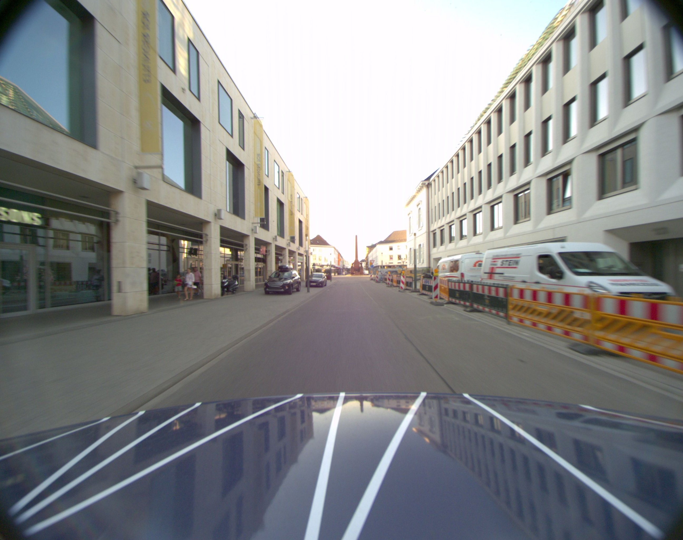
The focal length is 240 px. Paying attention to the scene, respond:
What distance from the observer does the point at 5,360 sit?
4.52 m

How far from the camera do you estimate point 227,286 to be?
15.1 meters

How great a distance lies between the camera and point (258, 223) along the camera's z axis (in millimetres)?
18310

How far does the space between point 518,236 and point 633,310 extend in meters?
12.9

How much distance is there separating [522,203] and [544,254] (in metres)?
9.95

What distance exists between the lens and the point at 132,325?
7424mm

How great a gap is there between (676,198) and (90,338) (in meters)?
17.3

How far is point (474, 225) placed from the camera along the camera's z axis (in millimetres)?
20425

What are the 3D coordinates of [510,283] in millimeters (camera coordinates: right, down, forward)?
(6271, 383, 8978)

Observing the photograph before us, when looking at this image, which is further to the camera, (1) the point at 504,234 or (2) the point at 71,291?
(2) the point at 71,291

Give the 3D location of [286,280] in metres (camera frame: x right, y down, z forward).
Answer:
(-3.84, 0.51, 16.19)

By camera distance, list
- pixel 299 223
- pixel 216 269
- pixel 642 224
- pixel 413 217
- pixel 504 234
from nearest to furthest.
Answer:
pixel 642 224
pixel 216 269
pixel 504 234
pixel 299 223
pixel 413 217

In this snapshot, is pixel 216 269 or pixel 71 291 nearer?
pixel 216 269

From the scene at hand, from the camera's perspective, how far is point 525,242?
14054 millimetres

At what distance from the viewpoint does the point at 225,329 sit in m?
6.97

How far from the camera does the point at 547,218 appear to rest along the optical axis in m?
12.7

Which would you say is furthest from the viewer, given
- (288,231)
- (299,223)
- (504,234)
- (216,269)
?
(299,223)

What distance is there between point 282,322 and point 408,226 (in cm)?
3674

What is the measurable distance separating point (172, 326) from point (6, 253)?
5.95m

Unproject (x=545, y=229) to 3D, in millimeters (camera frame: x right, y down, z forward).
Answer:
(10600, -2272, 12576)

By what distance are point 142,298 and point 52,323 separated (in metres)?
2.28

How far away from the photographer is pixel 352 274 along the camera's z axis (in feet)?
219

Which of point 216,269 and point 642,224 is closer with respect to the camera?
point 642,224
